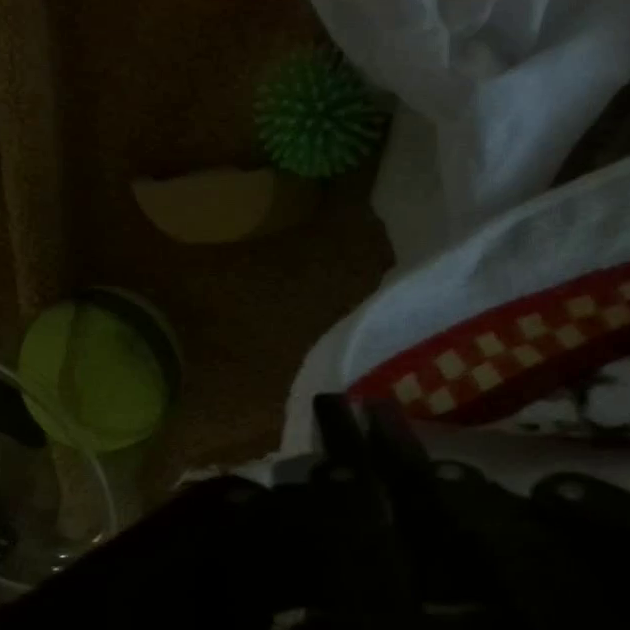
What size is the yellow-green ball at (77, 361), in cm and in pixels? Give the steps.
Actual size ≈ 6.0 cm
Edge pixels: (43, 313), (135, 443)
Size in the image = √((135 − 43)² + (443 − 313)²) = 159 px
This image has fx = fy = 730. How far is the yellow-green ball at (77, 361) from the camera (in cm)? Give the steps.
Depth = focal length × actual size / size in the image = 730 × 6.0 / 159 = 27.5 cm
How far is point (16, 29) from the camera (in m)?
0.248
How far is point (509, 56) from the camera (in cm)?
17.4
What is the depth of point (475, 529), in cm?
10.4
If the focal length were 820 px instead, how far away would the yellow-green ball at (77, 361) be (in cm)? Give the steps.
Depth = focal length × actual size / size in the image = 820 × 6.0 / 159 = 30.9 cm
